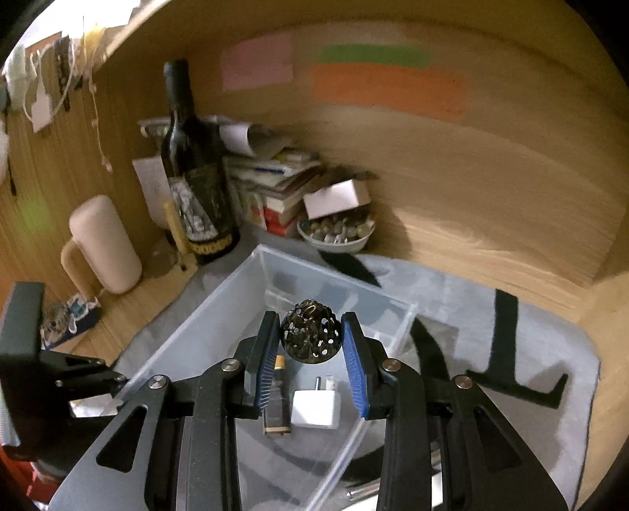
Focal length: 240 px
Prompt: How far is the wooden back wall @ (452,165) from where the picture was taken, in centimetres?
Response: 25.7 centimetres, roughly.

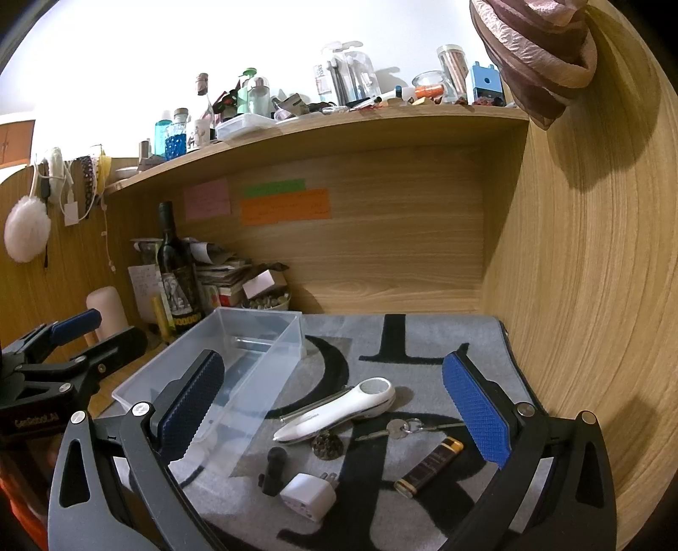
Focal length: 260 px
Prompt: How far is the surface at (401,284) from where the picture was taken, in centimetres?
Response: 53.6 centimetres, roughly.

